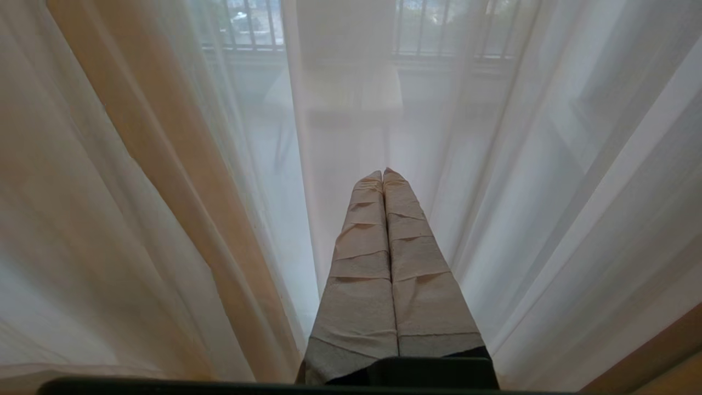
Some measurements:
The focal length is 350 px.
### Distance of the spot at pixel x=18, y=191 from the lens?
524 millimetres

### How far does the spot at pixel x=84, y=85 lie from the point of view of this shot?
525 millimetres

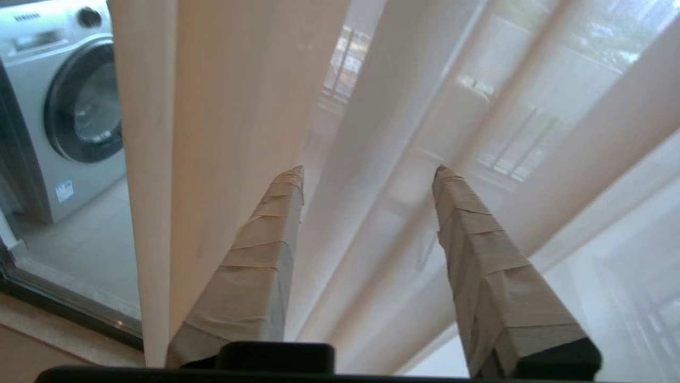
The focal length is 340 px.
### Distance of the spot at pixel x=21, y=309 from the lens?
1086 millimetres

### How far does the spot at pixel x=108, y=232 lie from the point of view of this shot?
1370 millimetres

